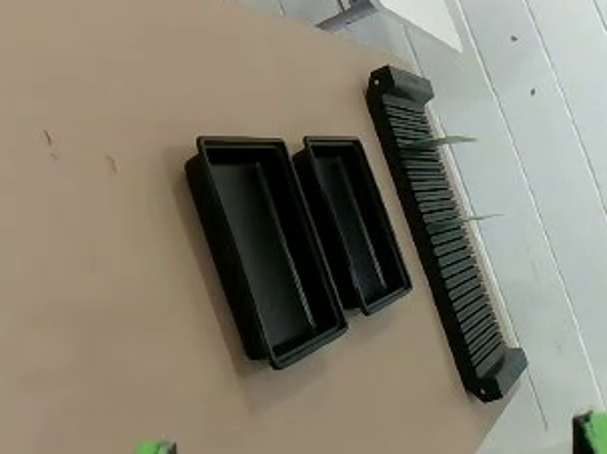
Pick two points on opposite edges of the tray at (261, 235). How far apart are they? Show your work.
Real span ≈ 19.0 cm
Edges: (227, 138), (303, 357)
Span in the image = sqrt((303 - 227)^2 + (357 - 138)^2) = 232 px
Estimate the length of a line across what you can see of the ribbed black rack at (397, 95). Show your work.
Real span ≈ 47.6 cm
Edges: (388, 68), (502, 395)
Span in the image = sqrt((502 - 388)^2 + (395 - 68)^2) = 346 px
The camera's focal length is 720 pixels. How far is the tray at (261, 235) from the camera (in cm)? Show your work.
Depth = focal length * real span / span in the image = 720 * 19.0 / 232 = 59.0 cm
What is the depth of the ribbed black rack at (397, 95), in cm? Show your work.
Depth = focal length * real span / span in the image = 720 * 47.6 / 346 = 99.1 cm
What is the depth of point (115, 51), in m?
0.521
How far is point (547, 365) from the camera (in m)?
2.143
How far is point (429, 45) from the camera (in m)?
2.236
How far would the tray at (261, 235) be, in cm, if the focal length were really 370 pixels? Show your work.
Depth = focal length * real span / span in the image = 370 * 19.0 / 232 = 30.3 cm
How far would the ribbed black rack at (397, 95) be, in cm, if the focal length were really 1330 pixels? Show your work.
Depth = focal length * real span / span in the image = 1330 * 47.6 / 346 = 183.0 cm
